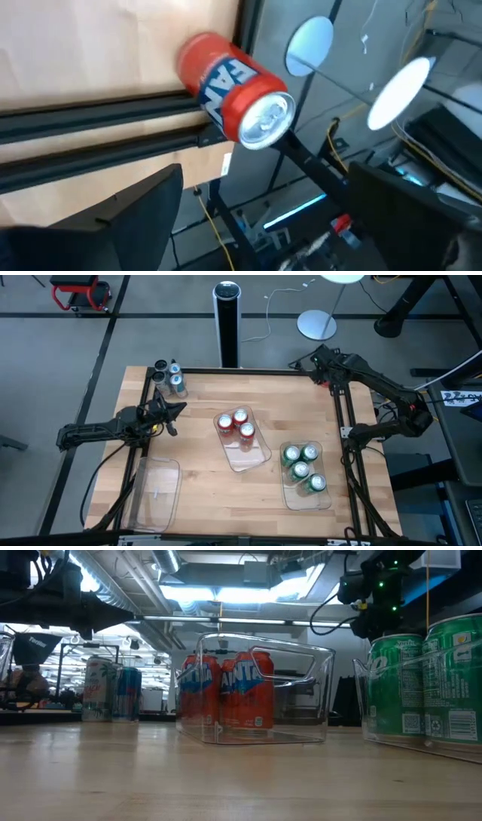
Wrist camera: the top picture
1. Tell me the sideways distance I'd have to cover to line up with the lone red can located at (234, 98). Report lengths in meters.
About 0.016 m to the left, I think.
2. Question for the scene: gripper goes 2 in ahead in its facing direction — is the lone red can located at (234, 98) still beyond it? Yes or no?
Yes
